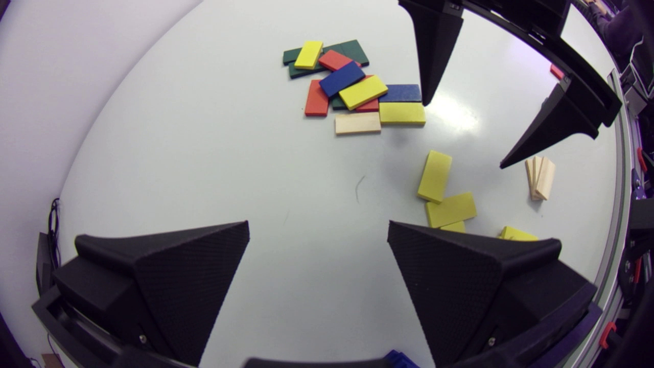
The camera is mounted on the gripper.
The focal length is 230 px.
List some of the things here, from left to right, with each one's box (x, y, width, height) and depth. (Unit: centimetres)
- green block: [283, 48, 18, 17], 24.6 cm
- green block: [288, 63, 40, 16], 23.5 cm
- yellow block: [294, 41, 29, 29], 23.1 cm
- red block: [305, 80, 24, 37], 21.4 cm
- red block: [318, 50, 43, 21], 22.3 cm
- blue block: [319, 61, 46, 37], 20.6 cm
- green block: [331, 95, 16, 15], 21.1 cm
- yellow block: [339, 75, 49, 35], 20.2 cm
- green block: [340, 39, 29, 27], 23.3 cm
- red block: [355, 99, 24, 13], 20.2 cm
- yellow block: [379, 102, 47, 23], 19.6 cm
- blue block: [379, 84, 43, 19], 20.2 cm
- yellow block: [417, 150, 35, 53], 16.6 cm
- yellow block: [426, 192, 51, 36], 15.7 cm
- yellow block: [440, 221, 25, 12], 15.2 cm

